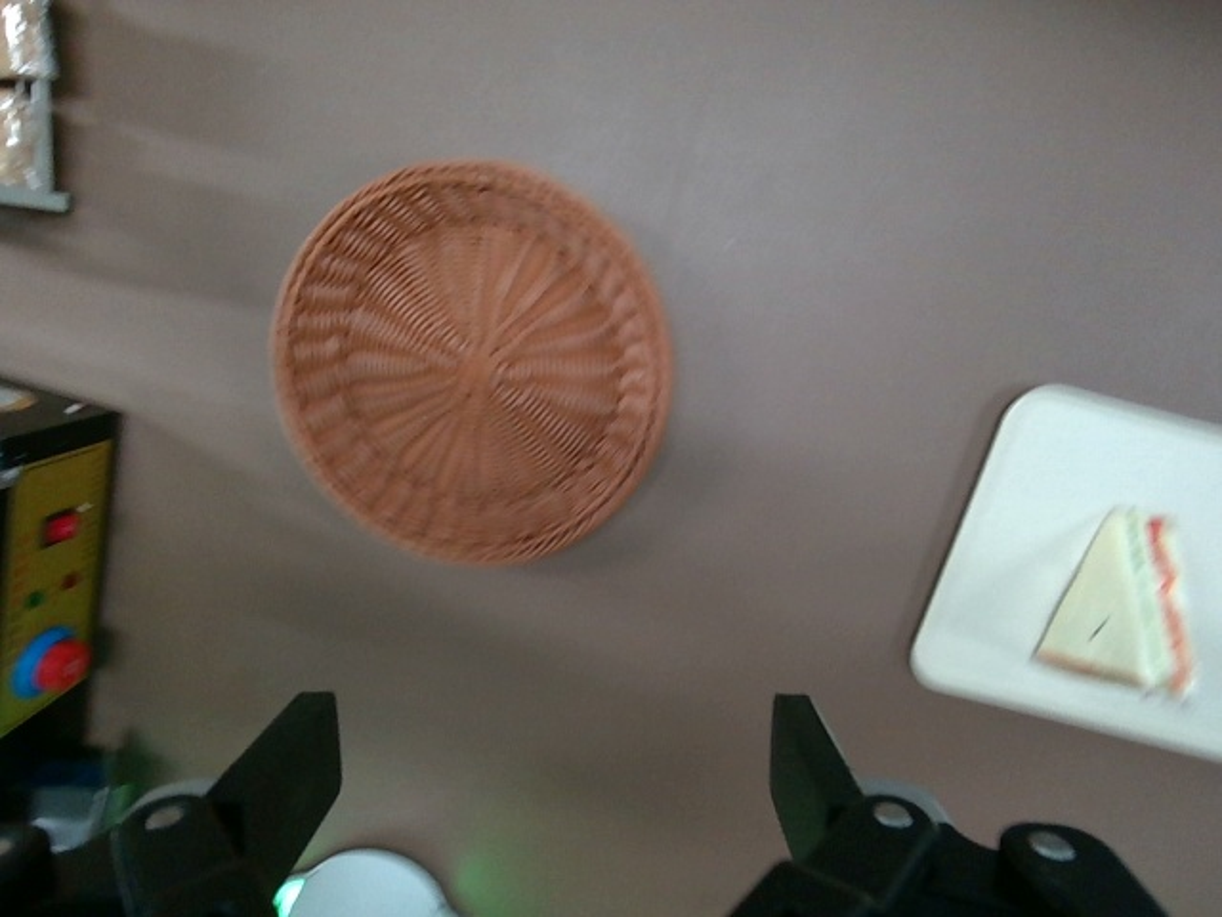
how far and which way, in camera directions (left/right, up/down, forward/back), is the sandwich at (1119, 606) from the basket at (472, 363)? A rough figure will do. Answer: right: 50cm; down: 19cm; back: 1cm
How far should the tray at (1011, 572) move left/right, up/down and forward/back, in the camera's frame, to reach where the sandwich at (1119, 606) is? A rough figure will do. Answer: right: 6cm; down: 2cm; back: 5cm
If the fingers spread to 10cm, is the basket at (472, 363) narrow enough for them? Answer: no
